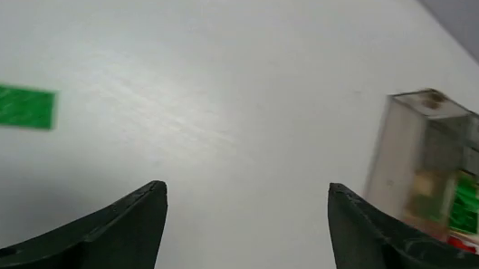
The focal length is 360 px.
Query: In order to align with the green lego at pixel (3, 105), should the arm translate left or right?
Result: Left
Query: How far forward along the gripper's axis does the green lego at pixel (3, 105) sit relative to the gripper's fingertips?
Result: 12.1cm
